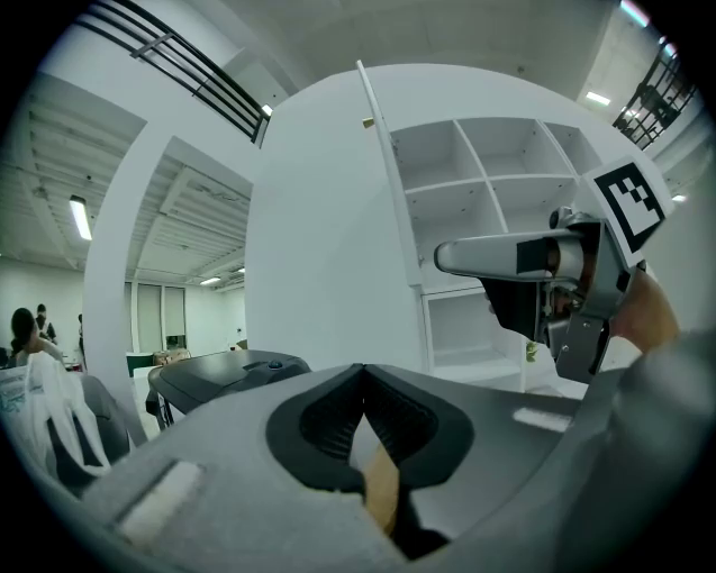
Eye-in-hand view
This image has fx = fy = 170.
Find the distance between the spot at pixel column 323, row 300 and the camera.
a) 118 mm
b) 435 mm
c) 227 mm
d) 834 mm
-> d
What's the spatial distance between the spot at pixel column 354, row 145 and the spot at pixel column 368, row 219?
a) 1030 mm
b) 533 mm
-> b
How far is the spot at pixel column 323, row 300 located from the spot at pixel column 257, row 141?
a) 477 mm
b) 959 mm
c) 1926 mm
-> c
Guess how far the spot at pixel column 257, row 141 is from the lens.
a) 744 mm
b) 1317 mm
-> b
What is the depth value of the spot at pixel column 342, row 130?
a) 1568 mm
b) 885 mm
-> b
